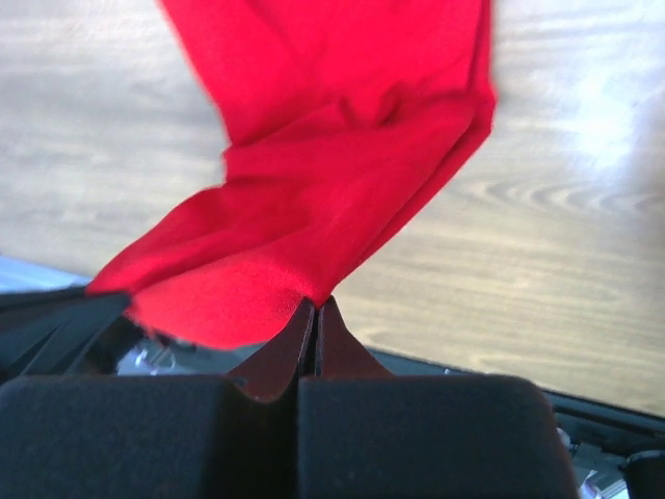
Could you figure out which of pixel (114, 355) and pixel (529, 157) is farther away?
pixel (114, 355)

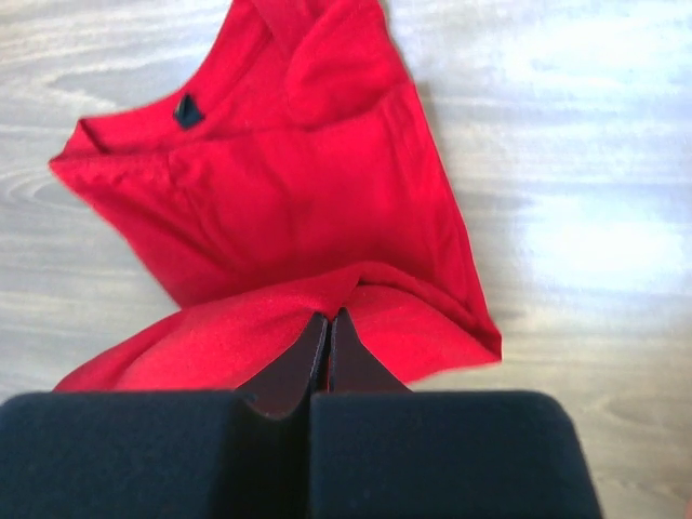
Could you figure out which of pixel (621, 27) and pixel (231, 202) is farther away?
pixel (231, 202)

